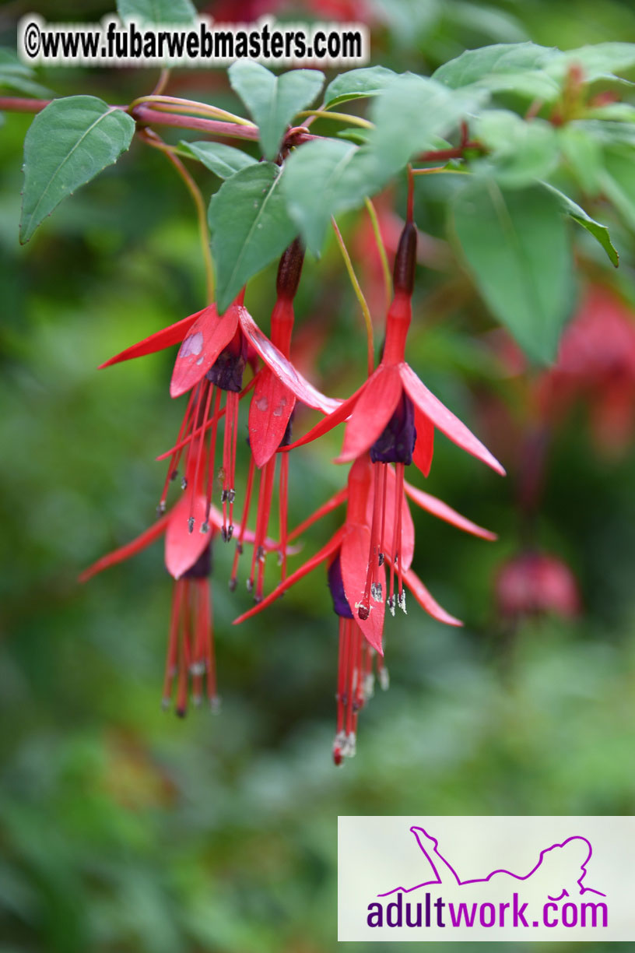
* **the red fuchsia flower at pixel (395,425) distance to camera (cm):** 19.4
* **the red fuchsia flower at pixel (395,425) measured length (cm):** 5.7
* **measured depth of the pointed green leaf at pixel (518,259) (cm):** 16.9
